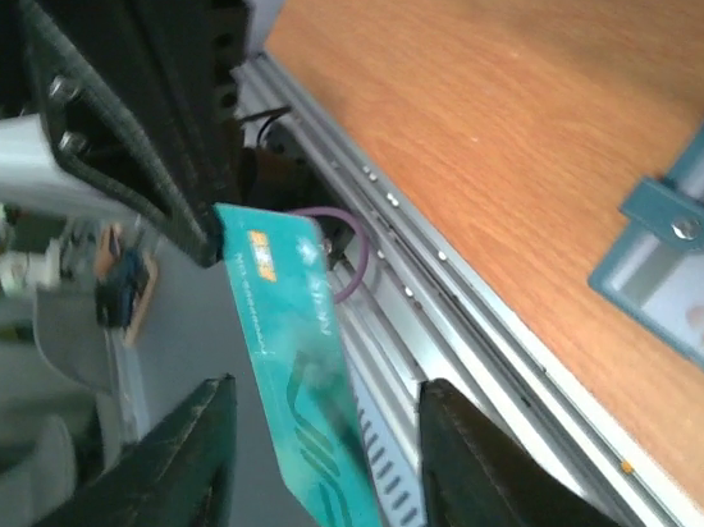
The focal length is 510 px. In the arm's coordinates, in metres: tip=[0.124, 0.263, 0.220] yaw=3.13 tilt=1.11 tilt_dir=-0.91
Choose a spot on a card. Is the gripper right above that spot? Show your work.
Card: at (273, 255)
Spot straight below the gripper: (349, 403)
Offset right in the picture ≈ -0.007 m
Offset up in the picture ≈ 0.030 m
Picture right, in the arm's axes = (cos(yaw), sin(yaw)) = (cos(3.13), sin(3.13)) = (-1.000, 0.012)
Picture up, in the arm's axes = (-sin(yaw), cos(yaw)) = (-0.012, -1.000)
Move = offset right × picture right + offset up × picture up = -0.007 × (-1.000, 0.012) + 0.030 × (-0.012, -1.000) = (0.007, -0.030) m
Goal = tip + move = (0.124, 0.263) + (0.007, -0.030) = (0.131, 0.233) m
Distance to move = √(0.007² + (-0.030)²) = 0.031 m
Lined up (within 0.02 m)? 0.031 ≥ 0.02, so no
